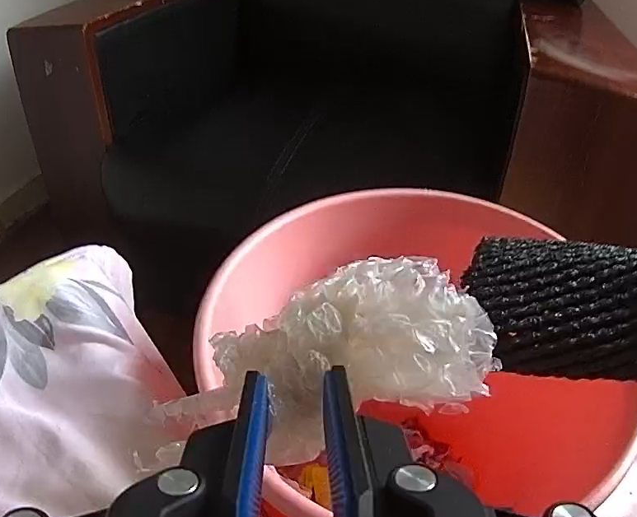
Depth comparison of the point at [159, 47] and the point at [76, 301]: the farther is the point at [159, 47].
Depth comparison of the point at [331, 91] and the point at [627, 421]: the farther is the point at [331, 91].
Depth comparison of the point at [275, 484] and the point at [237, 314]: the farther is the point at [237, 314].
Taking depth into account, the point at [331, 91] and the point at [578, 393] are 0.70 m apart.
The point at [578, 393] has a depth from the camera of 0.25 m.
The real-world distance between the point at [159, 47] and the point at [627, 421] is approximately 0.79 m.
The 3D distance between the point at [237, 314] and the point at [76, 301] comes to 0.10 m.
